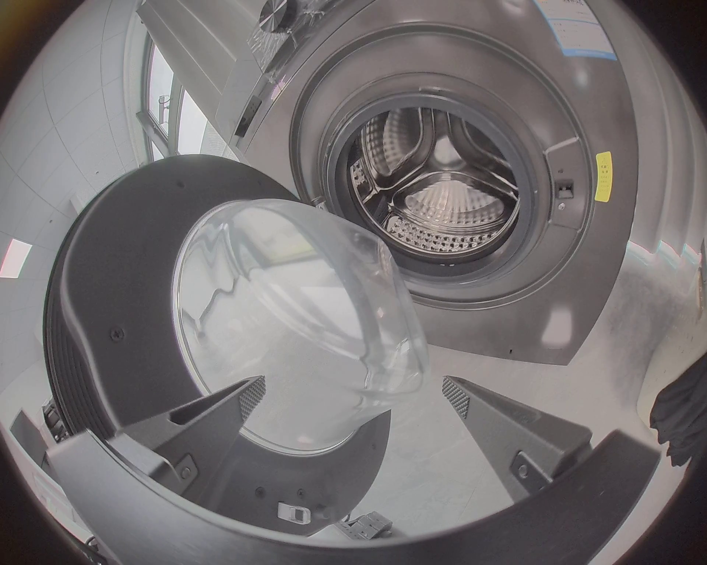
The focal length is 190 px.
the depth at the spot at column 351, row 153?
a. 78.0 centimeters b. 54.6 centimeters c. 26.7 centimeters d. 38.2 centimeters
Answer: c. 26.7 centimeters
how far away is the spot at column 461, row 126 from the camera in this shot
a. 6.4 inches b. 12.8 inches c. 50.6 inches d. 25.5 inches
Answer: b. 12.8 inches
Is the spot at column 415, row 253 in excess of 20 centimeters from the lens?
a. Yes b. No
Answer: a. Yes
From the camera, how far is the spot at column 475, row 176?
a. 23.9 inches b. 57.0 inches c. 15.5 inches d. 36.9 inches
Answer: c. 15.5 inches
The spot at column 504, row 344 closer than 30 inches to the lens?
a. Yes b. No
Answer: a. Yes
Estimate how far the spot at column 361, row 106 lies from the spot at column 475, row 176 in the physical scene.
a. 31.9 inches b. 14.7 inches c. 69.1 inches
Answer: b. 14.7 inches
